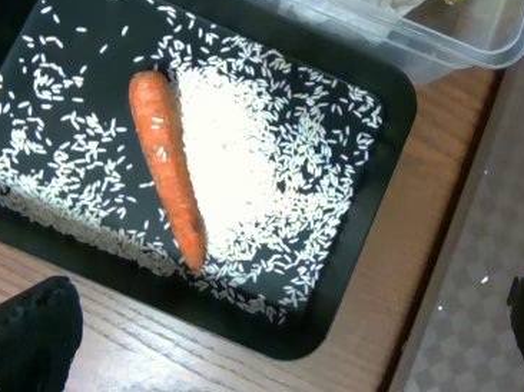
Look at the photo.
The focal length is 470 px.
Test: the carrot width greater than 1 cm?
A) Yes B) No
A)
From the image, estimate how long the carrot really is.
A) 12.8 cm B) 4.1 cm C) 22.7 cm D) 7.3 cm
A)
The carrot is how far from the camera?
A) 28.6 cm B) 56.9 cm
A)
